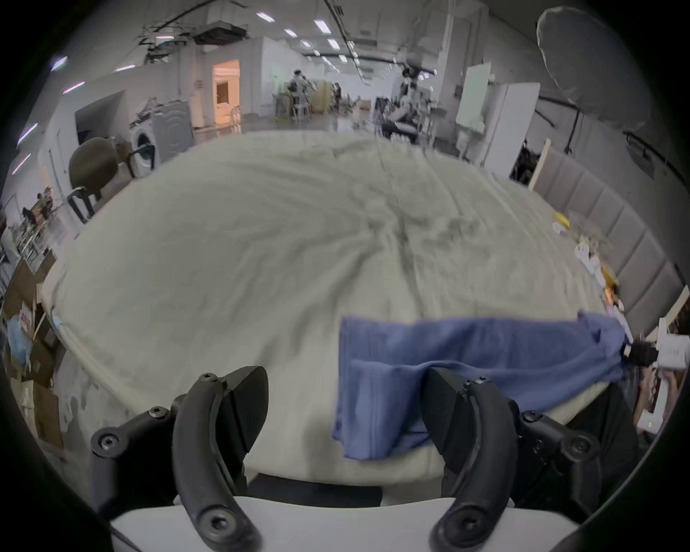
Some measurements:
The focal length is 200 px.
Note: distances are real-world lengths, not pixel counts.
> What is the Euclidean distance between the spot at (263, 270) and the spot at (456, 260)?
around 0.262 meters
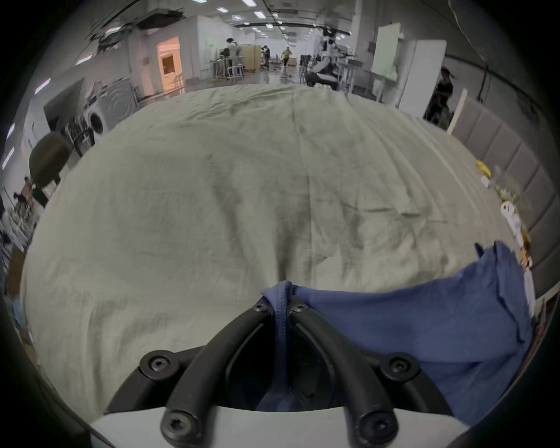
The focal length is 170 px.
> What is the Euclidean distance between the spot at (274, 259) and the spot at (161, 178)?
around 0.179 meters
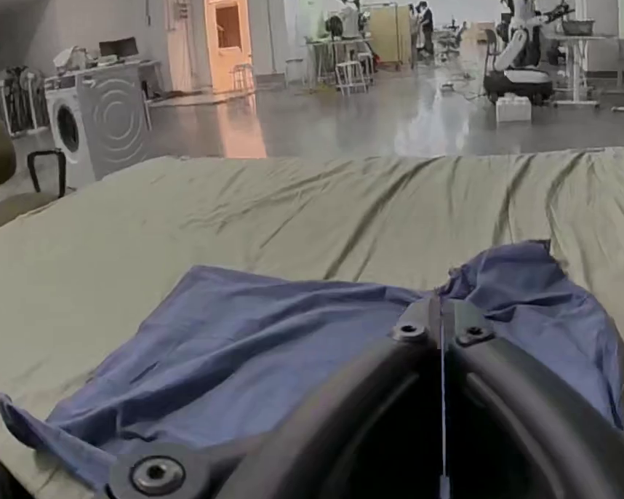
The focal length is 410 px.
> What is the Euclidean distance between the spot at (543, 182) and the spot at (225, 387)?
around 0.785 meters
